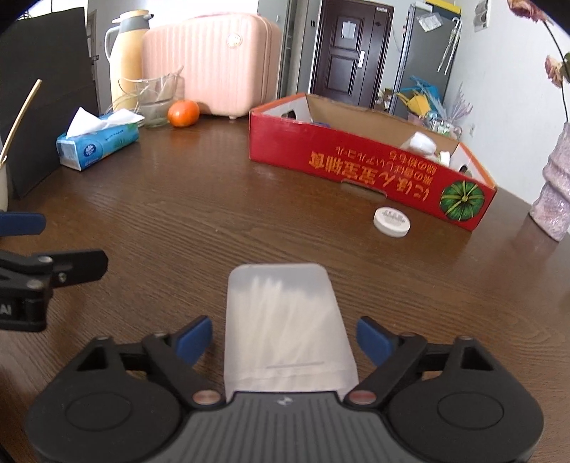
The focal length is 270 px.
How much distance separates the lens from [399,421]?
46 millimetres

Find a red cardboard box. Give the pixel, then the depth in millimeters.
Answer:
[356,160], 294 millimeters

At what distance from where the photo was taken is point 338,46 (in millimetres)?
3319

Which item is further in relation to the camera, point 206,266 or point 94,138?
point 94,138

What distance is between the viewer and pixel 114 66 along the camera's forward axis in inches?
17.34

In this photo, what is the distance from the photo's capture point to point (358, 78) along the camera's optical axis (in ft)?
11.850

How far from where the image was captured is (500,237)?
0.296 metres

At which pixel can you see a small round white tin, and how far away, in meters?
(392, 222), 0.261 meters

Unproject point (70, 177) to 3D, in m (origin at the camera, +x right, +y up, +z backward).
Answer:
(-0.341, 0.127, -0.302)

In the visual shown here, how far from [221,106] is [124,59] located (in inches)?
13.19

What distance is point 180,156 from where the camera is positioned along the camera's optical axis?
352mm

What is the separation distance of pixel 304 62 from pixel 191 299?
4391 mm

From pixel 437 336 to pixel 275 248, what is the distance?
0.153 meters

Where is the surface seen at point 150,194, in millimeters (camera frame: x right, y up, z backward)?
(-157, 73, -273)

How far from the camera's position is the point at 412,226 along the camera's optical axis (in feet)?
0.906

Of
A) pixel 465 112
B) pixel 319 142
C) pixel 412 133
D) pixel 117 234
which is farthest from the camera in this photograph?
pixel 465 112

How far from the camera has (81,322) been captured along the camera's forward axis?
151mm

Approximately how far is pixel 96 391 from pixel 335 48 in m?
4.923

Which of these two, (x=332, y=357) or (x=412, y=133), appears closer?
(x=332, y=357)
